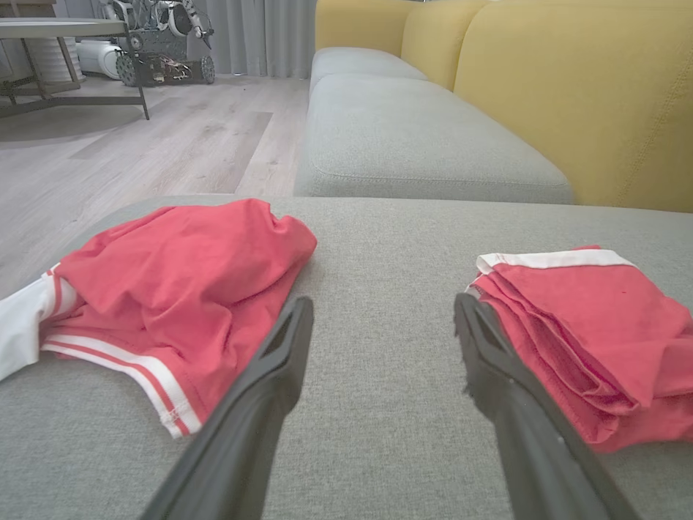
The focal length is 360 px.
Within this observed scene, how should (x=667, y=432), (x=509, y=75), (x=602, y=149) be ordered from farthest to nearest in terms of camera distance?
(x=509, y=75), (x=602, y=149), (x=667, y=432)

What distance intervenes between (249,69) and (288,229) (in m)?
3.72

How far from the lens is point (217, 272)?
0.24m

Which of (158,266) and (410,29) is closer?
(158,266)

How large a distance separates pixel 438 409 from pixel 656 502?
5.18 inches

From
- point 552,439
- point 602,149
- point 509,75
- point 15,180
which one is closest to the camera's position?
point 552,439

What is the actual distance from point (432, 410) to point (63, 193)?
1.51 m

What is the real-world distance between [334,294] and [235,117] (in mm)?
2173

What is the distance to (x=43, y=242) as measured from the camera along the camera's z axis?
104.3 cm

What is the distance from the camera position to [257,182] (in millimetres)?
1433

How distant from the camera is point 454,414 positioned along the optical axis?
0.699ft

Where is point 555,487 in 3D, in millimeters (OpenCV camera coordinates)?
(32, 35, 50)

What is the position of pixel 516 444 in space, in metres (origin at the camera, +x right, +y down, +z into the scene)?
(0.031, 0.034, 0.062)

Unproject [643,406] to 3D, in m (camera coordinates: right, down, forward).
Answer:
(0.154, 0.076, 0.164)

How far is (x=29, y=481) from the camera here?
18.8cm

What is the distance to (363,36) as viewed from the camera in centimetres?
257.6

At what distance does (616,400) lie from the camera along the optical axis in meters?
0.17

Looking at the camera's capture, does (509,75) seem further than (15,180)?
No

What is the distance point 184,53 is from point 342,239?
3291 mm

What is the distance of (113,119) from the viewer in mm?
2037

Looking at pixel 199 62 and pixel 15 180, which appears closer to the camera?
pixel 15 180

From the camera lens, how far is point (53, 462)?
0.20m

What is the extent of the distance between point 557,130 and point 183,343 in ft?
2.96
